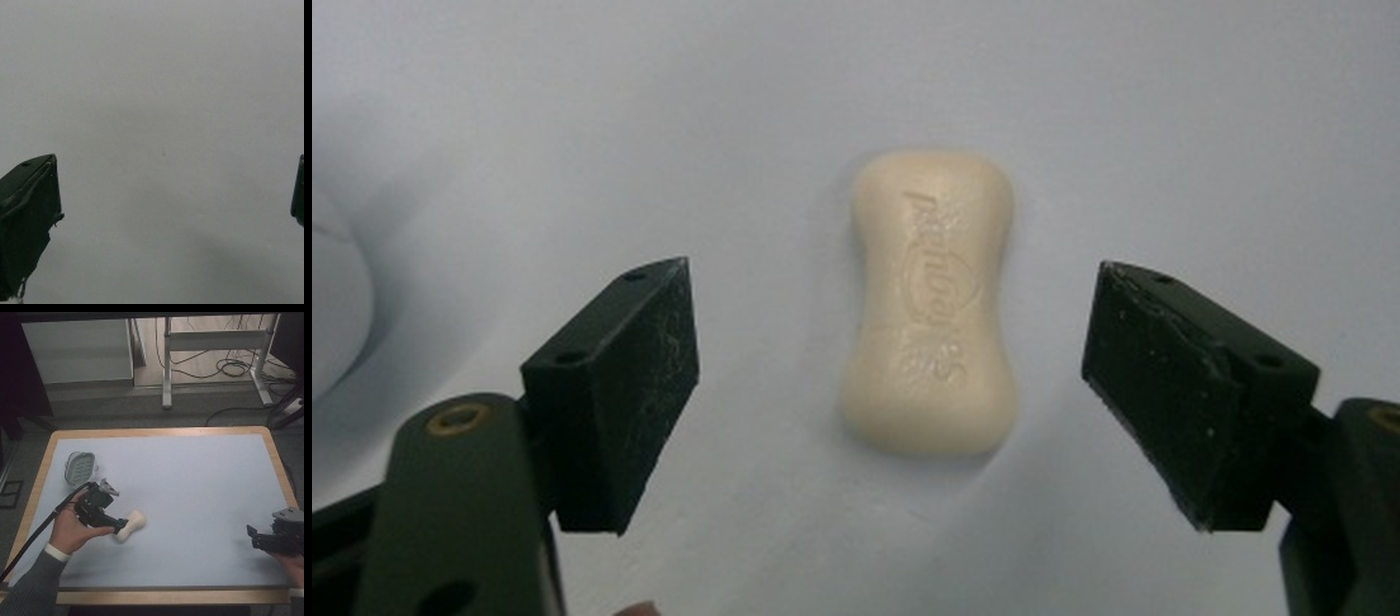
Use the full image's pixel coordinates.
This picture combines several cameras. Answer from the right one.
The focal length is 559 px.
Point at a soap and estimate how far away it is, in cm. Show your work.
Pixel: (932, 301)
Endpoints: (929, 150), (929, 455)
Span in pixels = 455 - 150 = 305 px
True span ≈ 9.2 cm
Distance from the camera = focal length * true span / span in pixels = 559 * 9.2 / 305 = 16.9 cm
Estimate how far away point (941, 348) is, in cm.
15.5
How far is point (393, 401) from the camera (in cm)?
18.6
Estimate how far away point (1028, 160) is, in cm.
20.1
